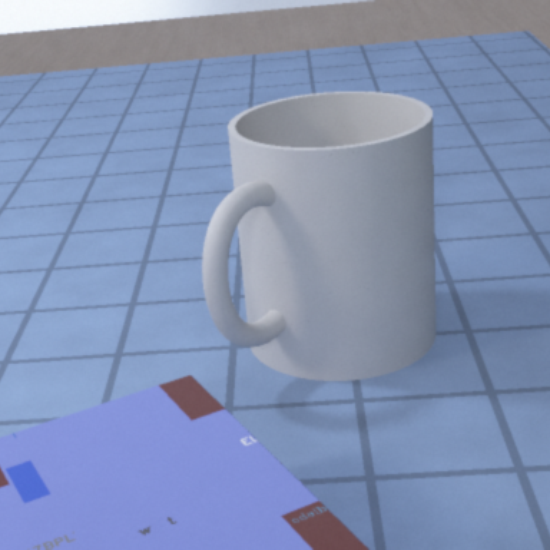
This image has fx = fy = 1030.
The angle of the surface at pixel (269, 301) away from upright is 0°.
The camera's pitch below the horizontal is 24°.
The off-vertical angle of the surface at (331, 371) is 0°.
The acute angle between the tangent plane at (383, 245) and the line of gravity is 0°.
